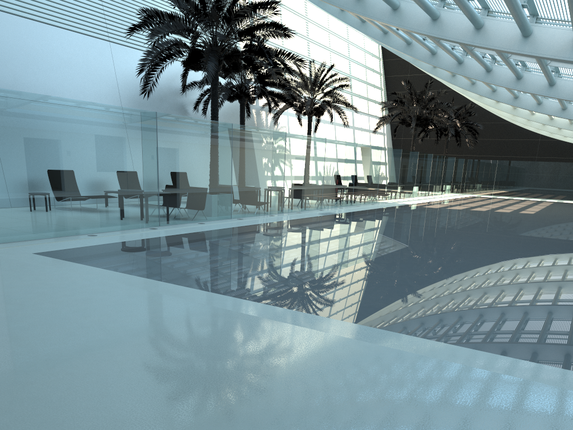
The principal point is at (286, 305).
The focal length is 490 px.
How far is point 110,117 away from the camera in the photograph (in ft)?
33.8

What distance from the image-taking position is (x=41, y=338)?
172 inches

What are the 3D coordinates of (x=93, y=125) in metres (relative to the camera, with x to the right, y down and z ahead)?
(-3.95, -3.69, 10.00)

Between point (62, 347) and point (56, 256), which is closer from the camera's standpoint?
point (62, 347)

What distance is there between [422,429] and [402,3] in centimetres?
1066

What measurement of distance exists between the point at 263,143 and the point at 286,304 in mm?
10397

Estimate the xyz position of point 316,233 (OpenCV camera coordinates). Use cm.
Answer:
(77, -186, 1247)

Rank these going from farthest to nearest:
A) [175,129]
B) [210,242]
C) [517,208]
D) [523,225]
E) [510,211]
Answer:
[517,208] > [510,211] > [523,225] > [175,129] > [210,242]

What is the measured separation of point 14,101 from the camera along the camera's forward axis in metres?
8.59

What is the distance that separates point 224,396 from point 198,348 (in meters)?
0.97

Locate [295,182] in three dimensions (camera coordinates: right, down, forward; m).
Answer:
(0.32, -4.31, 17.04)

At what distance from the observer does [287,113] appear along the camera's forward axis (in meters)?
28.1

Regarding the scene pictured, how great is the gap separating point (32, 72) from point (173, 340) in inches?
597

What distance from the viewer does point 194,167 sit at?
499 inches

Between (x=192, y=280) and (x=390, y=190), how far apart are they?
1995 cm

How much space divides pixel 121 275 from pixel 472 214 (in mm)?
17253

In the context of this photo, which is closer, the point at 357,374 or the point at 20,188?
the point at 357,374

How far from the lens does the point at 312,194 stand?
18196 millimetres

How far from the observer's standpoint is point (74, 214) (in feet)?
32.8

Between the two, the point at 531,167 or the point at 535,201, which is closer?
the point at 535,201

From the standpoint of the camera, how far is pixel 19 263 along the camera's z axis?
23.9 feet

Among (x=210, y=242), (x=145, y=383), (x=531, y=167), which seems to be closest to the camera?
(x=145, y=383)

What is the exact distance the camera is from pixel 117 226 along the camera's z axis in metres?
11.0
